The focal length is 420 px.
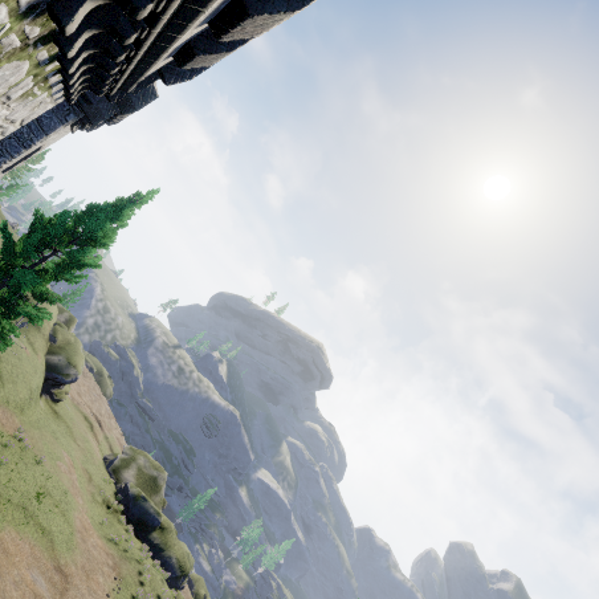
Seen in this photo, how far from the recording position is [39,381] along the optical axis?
40471 millimetres

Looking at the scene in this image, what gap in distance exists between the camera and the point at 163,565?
37643mm

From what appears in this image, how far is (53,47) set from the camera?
159 inches

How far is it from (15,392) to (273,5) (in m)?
38.2

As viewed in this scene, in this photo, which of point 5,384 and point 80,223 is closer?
point 80,223

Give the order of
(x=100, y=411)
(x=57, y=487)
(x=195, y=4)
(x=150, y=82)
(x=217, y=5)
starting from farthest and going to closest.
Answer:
(x=100, y=411), (x=57, y=487), (x=150, y=82), (x=217, y=5), (x=195, y=4)

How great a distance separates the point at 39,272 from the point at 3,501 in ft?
49.7

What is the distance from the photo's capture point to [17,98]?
5336 mm

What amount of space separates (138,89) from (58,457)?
121 feet

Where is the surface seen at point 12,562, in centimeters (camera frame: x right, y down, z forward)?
(-1438, 1302, 2037)

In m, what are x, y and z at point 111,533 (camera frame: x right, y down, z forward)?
(-15.94, 19.47, 35.05)

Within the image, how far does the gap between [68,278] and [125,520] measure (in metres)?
32.9

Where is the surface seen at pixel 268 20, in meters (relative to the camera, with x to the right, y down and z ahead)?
(-0.43, -3.63, 5.30)

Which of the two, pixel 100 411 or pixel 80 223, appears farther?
pixel 100 411

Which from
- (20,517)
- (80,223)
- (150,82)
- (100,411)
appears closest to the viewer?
(150,82)

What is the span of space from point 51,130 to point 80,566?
86.4ft

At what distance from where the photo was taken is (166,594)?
33009 mm

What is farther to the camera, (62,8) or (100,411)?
(100,411)

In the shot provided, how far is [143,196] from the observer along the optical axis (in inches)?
682

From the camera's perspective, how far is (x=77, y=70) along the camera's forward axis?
539 cm

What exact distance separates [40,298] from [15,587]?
14.0 metres

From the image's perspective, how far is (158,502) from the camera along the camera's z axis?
48888 millimetres

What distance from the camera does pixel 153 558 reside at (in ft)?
125
